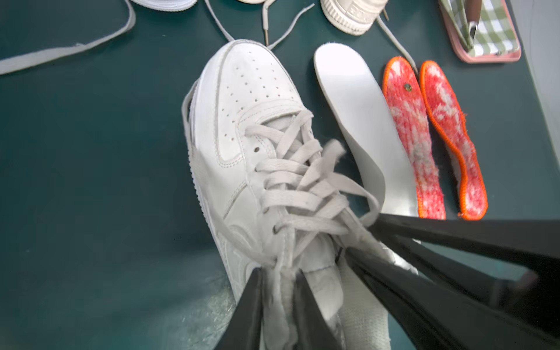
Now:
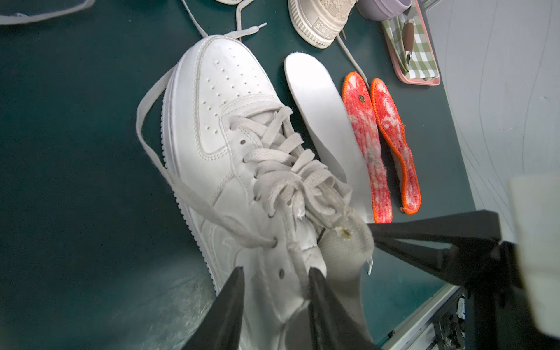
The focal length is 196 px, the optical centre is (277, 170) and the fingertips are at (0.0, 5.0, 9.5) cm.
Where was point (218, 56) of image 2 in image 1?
[238, 61]
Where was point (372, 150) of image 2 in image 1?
[420, 147]
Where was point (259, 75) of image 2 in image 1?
[279, 76]
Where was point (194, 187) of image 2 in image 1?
[212, 194]
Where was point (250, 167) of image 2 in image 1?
[261, 177]
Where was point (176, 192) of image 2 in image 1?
[199, 197]
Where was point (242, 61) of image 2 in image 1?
[262, 64]
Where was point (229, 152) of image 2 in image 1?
[243, 160]
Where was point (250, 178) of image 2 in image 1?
[260, 189]
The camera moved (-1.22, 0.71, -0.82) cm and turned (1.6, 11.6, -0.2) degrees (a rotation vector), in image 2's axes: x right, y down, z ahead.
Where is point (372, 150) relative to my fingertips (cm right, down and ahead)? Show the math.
Same point in image 1: (420, 147)
Lens distortion: small
With the camera's turn undone = (420, 147) rotated by (-1.6, -11.6, 0.2) degrees = (366, 155)
Disparity in x = 366 - 372 = -6 px, too small to triangulate
Depth by eye ≈ 29.1 cm
Right of the camera ≈ 14.1 cm
Down from the camera ≈ -2.8 cm
Offset = (right, down, depth) - fingertips = (14.1, -2.8, 29.1) - (0.0, 5.0, 9.5) = (14.1, -7.8, 19.6) cm
Between the fingers? no
